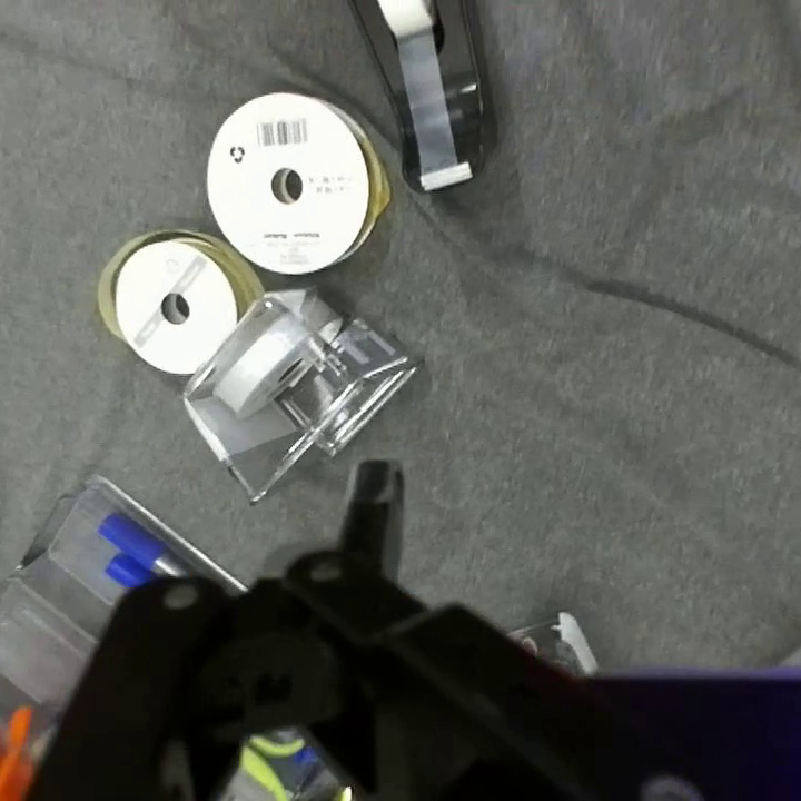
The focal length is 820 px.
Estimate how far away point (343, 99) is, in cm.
47.4
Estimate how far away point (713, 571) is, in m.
0.51
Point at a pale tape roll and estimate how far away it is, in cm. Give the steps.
Location: (299, 187)
Opposite edges: (250, 102), (336, 261)
Apparent size = sqrt((336 - 250)^2 + (261 - 102)^2) = 181 px
Actual size: about 10.1 cm
Depth = focal length * actual size / apparent size = 820 * 10.1 / 181 = 45.8 cm
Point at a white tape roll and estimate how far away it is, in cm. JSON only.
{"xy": [176, 307], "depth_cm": 52.1}
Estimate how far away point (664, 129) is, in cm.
44.3
